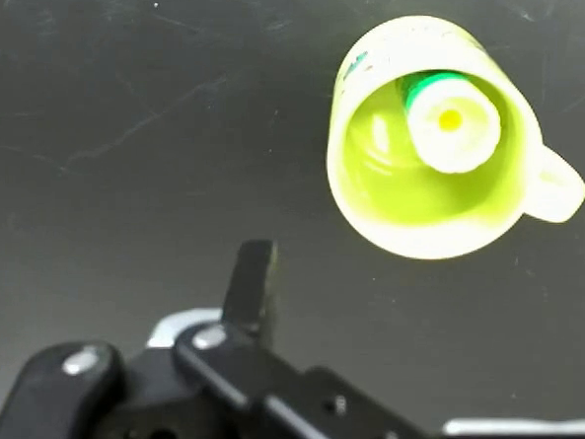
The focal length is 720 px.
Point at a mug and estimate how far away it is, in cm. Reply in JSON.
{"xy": [430, 238], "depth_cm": 30.1}
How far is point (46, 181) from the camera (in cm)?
40.0
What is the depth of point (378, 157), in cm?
32.7
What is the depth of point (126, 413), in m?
0.109
